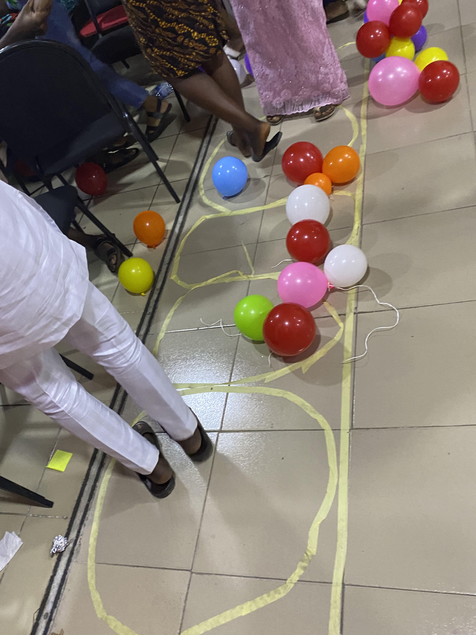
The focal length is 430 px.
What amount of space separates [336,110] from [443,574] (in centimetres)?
253

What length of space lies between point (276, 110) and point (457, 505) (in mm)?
2498

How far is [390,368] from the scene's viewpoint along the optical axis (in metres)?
1.61

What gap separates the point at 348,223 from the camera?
6.98 feet

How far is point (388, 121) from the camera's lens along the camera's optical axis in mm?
2486

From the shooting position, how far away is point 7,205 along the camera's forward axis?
0.91 m

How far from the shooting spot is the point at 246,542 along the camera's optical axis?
4.70ft

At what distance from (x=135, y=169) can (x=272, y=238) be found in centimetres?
149

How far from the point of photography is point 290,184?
8.05ft

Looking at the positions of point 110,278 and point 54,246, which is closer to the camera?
point 54,246

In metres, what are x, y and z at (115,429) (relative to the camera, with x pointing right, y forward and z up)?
(-0.37, 1.31, -0.34)

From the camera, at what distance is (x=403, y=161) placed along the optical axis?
88.4 inches

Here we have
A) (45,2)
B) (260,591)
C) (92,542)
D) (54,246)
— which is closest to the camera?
(54,246)

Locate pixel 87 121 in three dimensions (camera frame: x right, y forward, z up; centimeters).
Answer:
(-84, 241, 110)

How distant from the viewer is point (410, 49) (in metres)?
2.67

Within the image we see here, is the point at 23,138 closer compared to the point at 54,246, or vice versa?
the point at 54,246

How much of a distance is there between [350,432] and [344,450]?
0.23 ft

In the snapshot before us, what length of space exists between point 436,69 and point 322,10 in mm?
687

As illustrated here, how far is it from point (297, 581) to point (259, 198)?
1.89 m

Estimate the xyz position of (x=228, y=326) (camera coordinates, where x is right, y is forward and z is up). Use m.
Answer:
(-0.04, 2.00, -0.04)

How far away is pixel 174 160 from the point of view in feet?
10.1

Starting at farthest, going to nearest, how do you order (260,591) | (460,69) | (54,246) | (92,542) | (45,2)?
(460,69) > (45,2) > (92,542) > (260,591) > (54,246)
